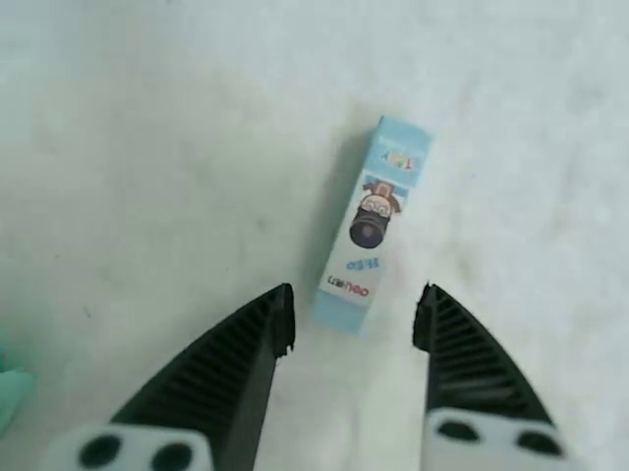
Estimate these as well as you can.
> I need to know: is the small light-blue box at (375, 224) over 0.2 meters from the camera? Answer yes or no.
No
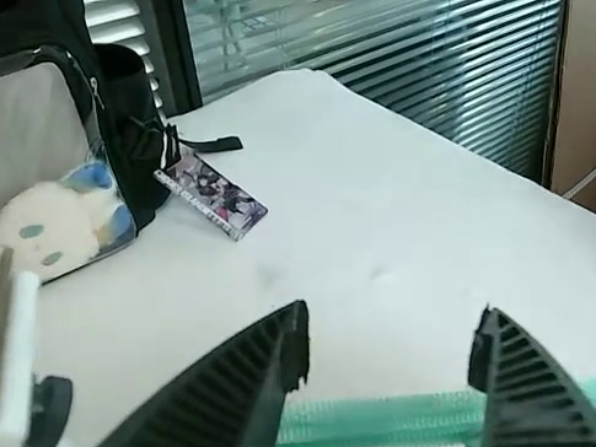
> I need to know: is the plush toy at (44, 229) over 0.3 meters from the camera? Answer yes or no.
Yes
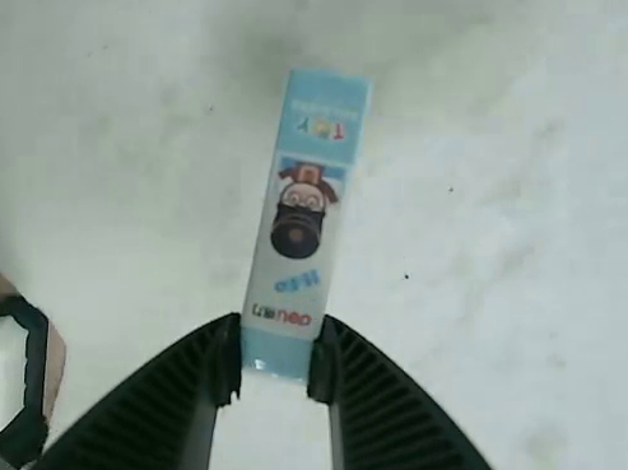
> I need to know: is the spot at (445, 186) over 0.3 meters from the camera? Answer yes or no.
No
